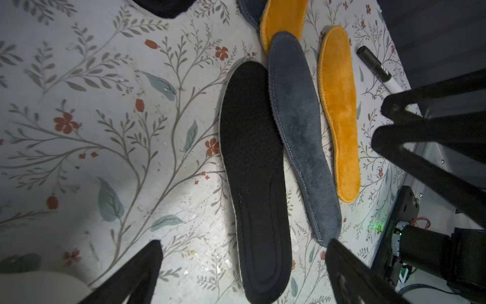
(1) Left/right offset of the black insole located at (252, 147) with respect to the end effector? Roughly is fine.
Solution: right 1cm
(2) How far from the camera would you say the black insole located at (252, 147) is? Roughly is fine.
Solution: 18cm
